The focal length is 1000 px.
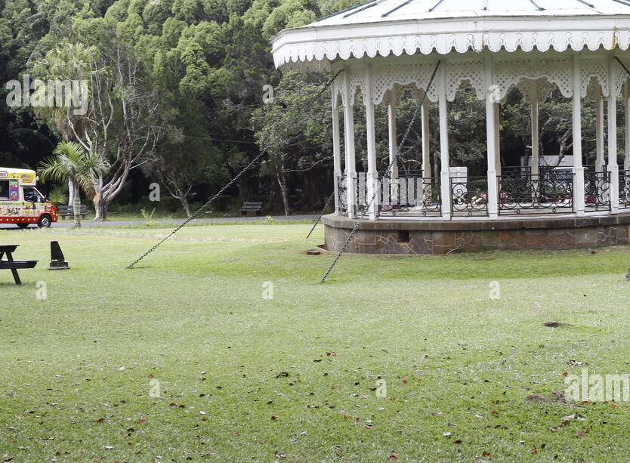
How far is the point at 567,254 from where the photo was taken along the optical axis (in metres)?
18.5

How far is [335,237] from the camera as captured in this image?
21.3 metres

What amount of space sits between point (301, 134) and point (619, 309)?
105 ft

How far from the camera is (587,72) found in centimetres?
2003

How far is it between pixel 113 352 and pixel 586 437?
18.0 ft

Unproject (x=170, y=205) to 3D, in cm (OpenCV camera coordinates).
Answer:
(-776, -142, 5421)

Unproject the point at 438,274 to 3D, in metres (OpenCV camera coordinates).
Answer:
(2.12, 0.74, 16.98)

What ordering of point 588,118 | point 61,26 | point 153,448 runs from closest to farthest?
point 153,448
point 588,118
point 61,26

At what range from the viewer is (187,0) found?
53.0 m

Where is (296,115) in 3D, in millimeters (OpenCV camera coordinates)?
(-758, -4822, 41380)

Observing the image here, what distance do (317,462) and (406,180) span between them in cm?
1647

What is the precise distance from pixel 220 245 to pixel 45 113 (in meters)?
23.4

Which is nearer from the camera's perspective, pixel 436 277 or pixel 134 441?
pixel 134 441

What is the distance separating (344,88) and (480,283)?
287 inches

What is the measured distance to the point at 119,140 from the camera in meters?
45.4

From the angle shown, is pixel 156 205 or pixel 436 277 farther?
pixel 156 205

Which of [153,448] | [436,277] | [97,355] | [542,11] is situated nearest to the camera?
[153,448]

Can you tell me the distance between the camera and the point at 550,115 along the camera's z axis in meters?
41.3

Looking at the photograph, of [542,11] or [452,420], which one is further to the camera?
[542,11]

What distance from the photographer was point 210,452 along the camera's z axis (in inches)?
270

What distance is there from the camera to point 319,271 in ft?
59.0

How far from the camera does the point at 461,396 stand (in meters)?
8.11

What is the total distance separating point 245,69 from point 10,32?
15275 mm
